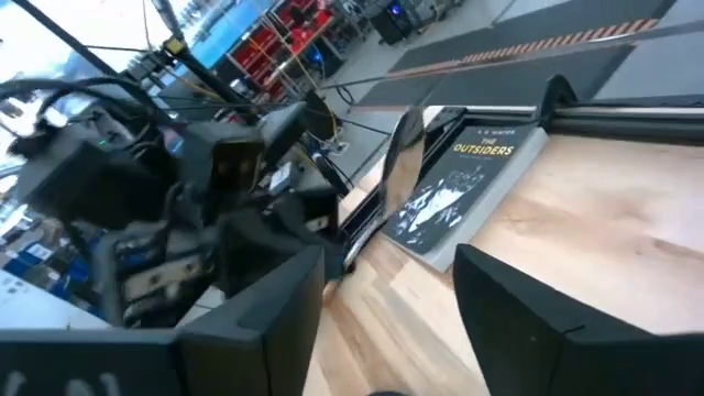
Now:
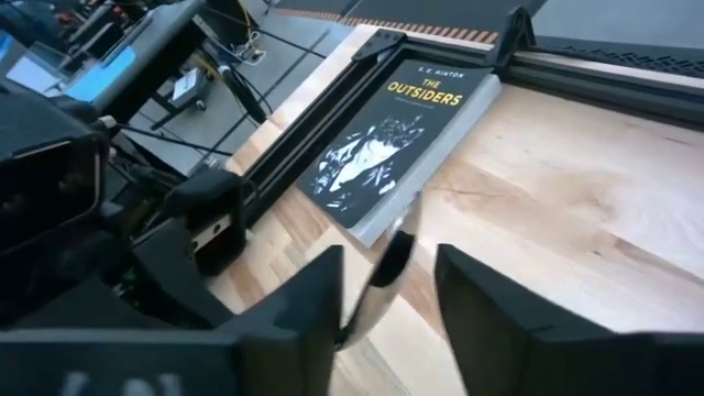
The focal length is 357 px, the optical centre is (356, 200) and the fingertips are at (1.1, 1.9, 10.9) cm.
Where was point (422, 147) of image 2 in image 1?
[483, 188]
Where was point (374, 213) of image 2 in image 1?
[444, 243]
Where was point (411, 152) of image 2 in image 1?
[474, 193]
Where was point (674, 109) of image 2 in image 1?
[699, 133]
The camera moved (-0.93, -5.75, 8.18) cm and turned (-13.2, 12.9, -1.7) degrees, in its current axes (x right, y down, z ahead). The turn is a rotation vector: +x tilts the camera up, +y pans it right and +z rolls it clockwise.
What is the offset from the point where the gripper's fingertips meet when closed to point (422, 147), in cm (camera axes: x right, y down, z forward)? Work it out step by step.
In image 1: (483, 188)
Lens distortion: small
With the camera's turn undone = (483, 188) rotated by (13.2, -12.9, 1.7) degrees = (402, 109)
Parallax in y = 109 - 147 = -38 px
Pixels from centre = 109 - 200 = -91 px
Depth = (focal length · move down - pixels from centre · move ahead) / parallax = (357 · (-5.75) - (-91) · 8.18) / (-38) = (-2052.75 - (-744.38)) / (-38) = -1308.37 / (-38) = 34.4 cm
Right of the camera = (x - centre x) · depth / focal length = (422 - 356) · 34.4 / 357 = 6.4 cm
Down from the camera = (y - centre y) · depth / focal length = (147 - 200) · 34.4 / 357 = -5.1 cm
From the fingertips = (right, down, depth) - fingertips = (6.4, -5.1, 34.4) - (1.1, 1.9, 10.9) = (5.3, -7.0, 23.5) cm
Between the fingers? no
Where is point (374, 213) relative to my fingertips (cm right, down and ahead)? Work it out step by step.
In image 1: (444, 243)
Lens distortion: small
With the camera's turn undone = (444, 243) rotated by (13.2, -12.9, 1.7) degrees = (361, 161)
Parallax in y = 161 - 213 = -52 px
Pixels from centre = 161 - 200 = -39 px
Depth = (focal length · move down - pixels from centre · move ahead) / parallax = (357 · (-5.75) - (-39) · 8.18) / (-52) = (-2052.75 - (-319.02)) / (-52) = -1733.73 / (-52) = 33.3 cm
Right of the camera = (x - centre x) · depth / focal length = (374 - 356) · 33.3 / 357 = 1.7 cm
Down from the camera = (y - centre y) · depth / focal length = (213 - 200) · 33.3 / 357 = 1.2 cm
From the fingertips = (right, down, depth) - fingertips = (1.7, 1.2, 33.3) - (1.1, 1.9, 10.9) = (0.6, -0.7, 22.4) cm
Between the fingers? no
